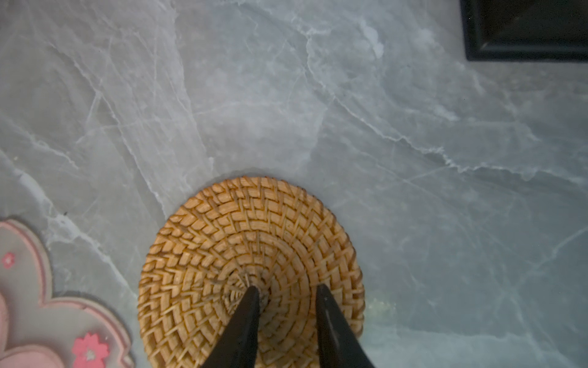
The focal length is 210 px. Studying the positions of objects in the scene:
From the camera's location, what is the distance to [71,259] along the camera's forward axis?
10.6 centimetres

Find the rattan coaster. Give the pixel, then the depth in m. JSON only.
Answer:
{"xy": [248, 229], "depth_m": 0.097}

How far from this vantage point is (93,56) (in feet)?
0.389

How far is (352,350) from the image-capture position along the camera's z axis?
0.060m

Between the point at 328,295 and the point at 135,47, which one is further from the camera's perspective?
the point at 135,47

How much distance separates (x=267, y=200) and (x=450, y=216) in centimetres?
9.5

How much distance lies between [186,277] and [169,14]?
0.139 m

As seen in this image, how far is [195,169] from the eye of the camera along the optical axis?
110 mm

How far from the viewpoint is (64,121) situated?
113 mm

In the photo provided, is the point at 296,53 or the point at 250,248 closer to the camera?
the point at 250,248

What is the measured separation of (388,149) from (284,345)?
0.103 meters

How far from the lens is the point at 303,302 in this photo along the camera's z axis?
0.094 meters

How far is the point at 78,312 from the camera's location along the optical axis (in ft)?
0.336

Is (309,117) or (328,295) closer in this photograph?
(328,295)

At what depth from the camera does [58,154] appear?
112 millimetres

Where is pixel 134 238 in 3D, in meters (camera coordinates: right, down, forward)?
(-0.079, 0.029, 0.107)

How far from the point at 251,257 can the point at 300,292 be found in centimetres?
2.7

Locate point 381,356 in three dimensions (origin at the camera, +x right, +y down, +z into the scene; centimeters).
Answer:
(4.5, 8.0, 9.9)
